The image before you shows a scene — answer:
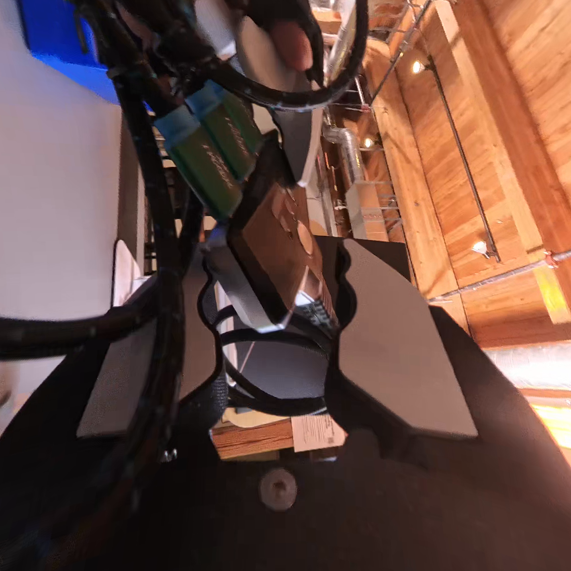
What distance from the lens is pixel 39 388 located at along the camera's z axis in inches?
2.72

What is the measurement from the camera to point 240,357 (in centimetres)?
49.7

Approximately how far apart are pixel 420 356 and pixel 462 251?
3732mm

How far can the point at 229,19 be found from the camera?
0.493ft

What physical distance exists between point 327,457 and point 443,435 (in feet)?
9.404

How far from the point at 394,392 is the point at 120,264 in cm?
48.2

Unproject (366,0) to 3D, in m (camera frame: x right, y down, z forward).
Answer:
(0.042, -0.148, 0.158)

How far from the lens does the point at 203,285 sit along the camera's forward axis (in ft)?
0.326

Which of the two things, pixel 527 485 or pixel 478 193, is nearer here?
pixel 527 485

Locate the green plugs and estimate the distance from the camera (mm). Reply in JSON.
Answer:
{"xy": [214, 163], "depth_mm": 99}

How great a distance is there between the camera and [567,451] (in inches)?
80.09

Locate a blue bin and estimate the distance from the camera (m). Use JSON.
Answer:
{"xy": [48, 6], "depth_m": 0.222}

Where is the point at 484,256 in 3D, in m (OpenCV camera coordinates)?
(1.874, -0.294, 3.084)

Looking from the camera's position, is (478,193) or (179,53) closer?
(179,53)

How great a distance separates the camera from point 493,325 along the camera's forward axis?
3079mm

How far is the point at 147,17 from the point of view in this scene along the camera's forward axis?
0.080 meters

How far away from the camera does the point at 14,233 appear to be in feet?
0.712

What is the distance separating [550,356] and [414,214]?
83.83 inches

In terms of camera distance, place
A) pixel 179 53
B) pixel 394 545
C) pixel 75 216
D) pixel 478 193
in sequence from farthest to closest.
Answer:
pixel 478 193
pixel 75 216
pixel 179 53
pixel 394 545
